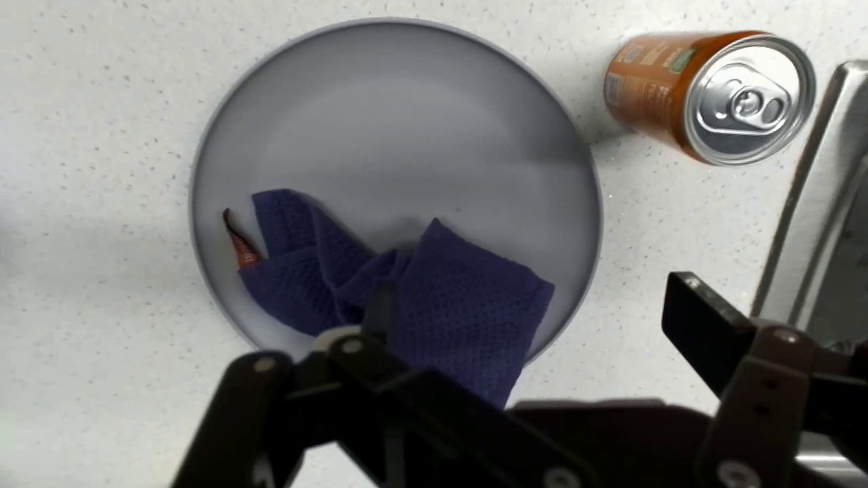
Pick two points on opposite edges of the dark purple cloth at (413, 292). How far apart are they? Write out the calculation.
Physical span ≈ 18.8 cm
Edge pixels: (262, 234), (531, 337)
Span in pixels = √((531 - 262)² + (337 - 234)²) = 288 px
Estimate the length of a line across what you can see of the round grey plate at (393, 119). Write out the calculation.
Physical span ≈ 25.5 cm
Edge pixels: (191, 189), (599, 189)
Span in pixels = 599 - 191 = 408 px
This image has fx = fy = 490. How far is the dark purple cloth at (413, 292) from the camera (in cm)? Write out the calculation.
Distance from the camera = focal length · physical span / span in pixels = 490 · 18.8 / 288 = 32.0 cm
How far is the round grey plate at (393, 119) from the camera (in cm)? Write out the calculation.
Distance from the camera = focal length · physical span / span in pixels = 490 · 25.5 / 408 = 30.6 cm
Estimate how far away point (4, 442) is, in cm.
40.4
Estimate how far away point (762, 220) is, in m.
0.335
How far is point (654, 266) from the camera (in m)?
0.348
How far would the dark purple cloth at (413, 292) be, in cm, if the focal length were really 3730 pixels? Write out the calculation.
Distance from the camera = focal length · physical span / span in pixels = 3730 · 18.8 / 288 = 243.5 cm
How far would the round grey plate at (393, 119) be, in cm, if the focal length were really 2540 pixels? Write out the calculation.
Distance from the camera = focal length · physical span / span in pixels = 2540 · 25.5 / 408 = 158.8 cm
